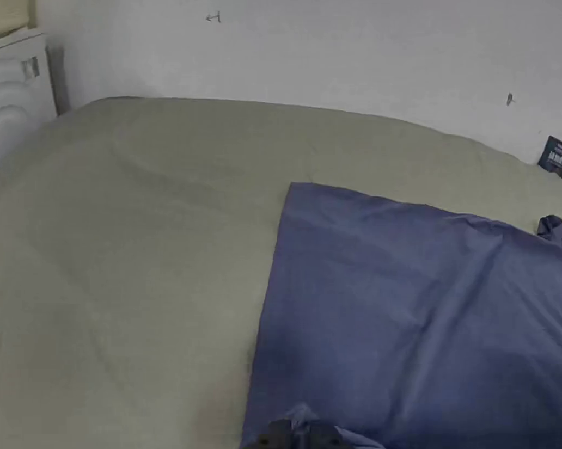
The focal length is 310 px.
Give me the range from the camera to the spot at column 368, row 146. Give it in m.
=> About 0.635 meters.
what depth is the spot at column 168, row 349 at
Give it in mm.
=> About 224 millimeters.
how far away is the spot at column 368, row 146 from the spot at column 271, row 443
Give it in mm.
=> About 632 millimeters.
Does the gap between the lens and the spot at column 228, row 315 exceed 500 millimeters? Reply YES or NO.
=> NO.
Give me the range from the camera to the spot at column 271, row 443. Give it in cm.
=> About 8.1 centimeters.
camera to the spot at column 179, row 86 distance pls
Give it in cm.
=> About 98.6 centimeters.
